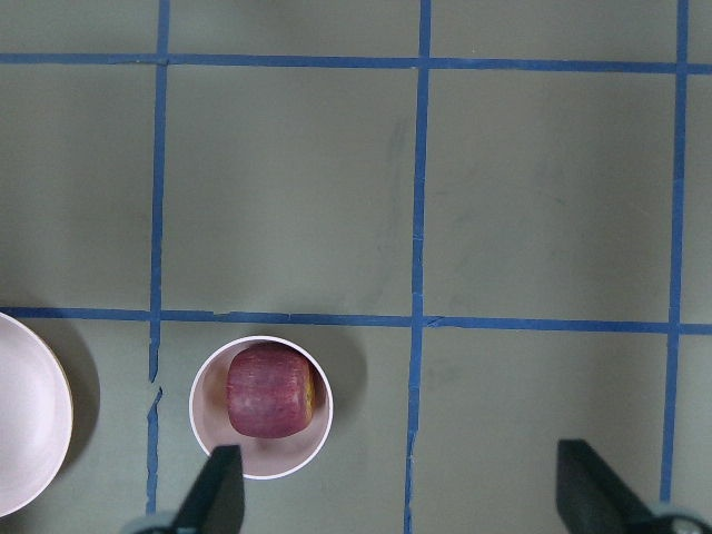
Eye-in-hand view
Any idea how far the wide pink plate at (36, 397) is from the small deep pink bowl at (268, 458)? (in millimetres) roughly 230 millimetres
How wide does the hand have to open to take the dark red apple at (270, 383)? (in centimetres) roughly 6.8 centimetres
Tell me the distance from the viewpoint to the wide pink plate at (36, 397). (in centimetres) roughly 48.1 centimetres
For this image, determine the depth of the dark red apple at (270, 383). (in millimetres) roughly 412 millimetres
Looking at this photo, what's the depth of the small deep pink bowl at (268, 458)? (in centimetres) roughly 45.0 centimetres
